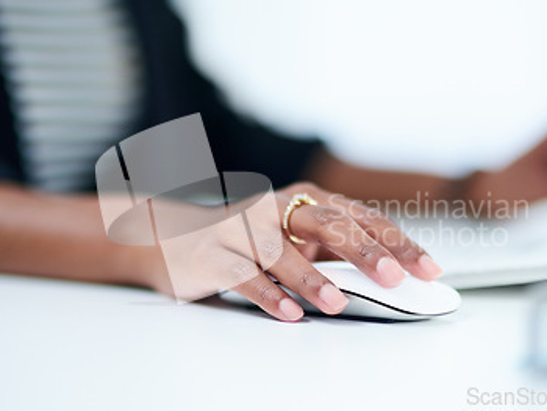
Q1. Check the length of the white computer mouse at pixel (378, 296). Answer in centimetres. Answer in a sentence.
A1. A ruler laid along the white computer mouse at pixel (378, 296) would read about 10cm.

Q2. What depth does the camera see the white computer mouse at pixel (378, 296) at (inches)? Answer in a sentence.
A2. The distance from the camera to the white computer mouse at pixel (378, 296) is 18in.

